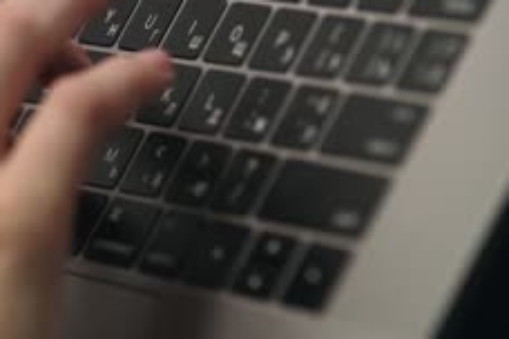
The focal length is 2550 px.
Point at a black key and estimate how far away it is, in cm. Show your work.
Pixel: (322, 199)
Opposite edges: (266, 197), (380, 199)
Apparent size = sqrt((380 - 266)^2 + (199 - 197)^2) = 114 px
True size: about 3.7 cm
Depth = focal length * true size / apparent size = 2550 * 3.7 / 114 = 82.8 cm
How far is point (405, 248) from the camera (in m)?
0.80
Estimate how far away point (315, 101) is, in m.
0.85
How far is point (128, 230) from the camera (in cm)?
87.1
